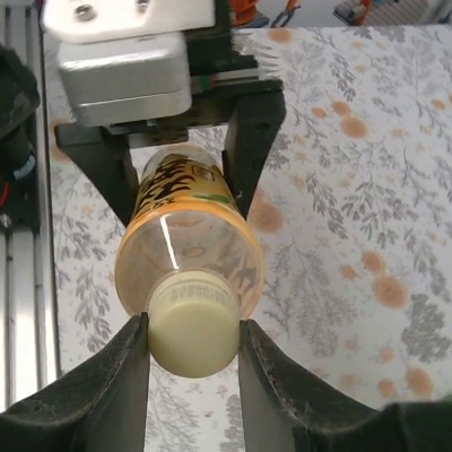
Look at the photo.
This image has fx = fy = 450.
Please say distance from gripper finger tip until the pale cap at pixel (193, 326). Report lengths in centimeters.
1.1 cm
